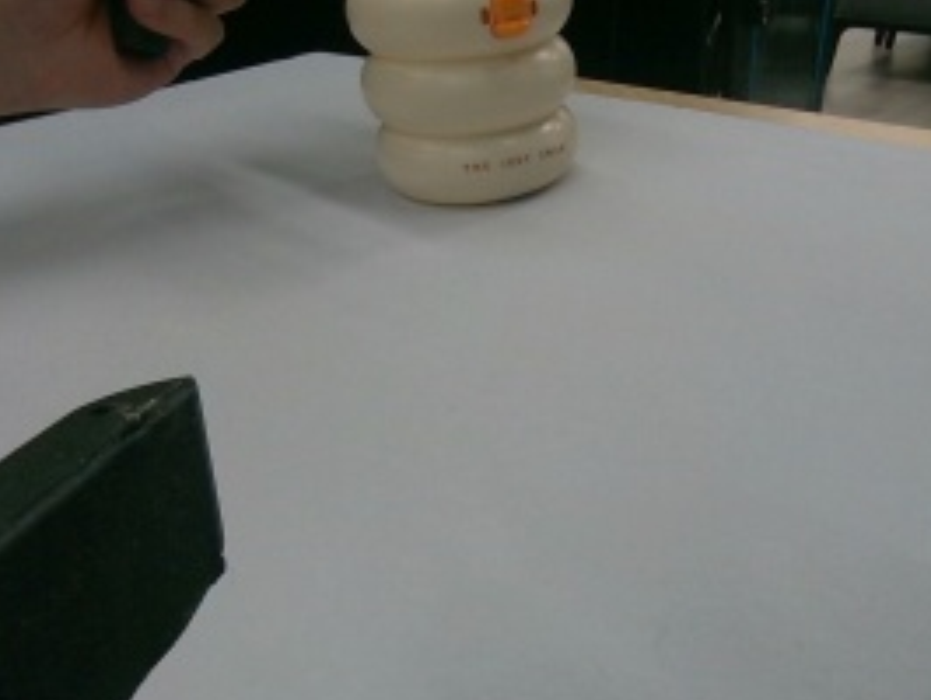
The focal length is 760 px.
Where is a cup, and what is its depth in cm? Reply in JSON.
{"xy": [477, 103], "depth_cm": 33.3}
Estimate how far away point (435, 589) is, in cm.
17.5
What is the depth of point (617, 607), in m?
0.167
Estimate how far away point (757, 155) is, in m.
0.398
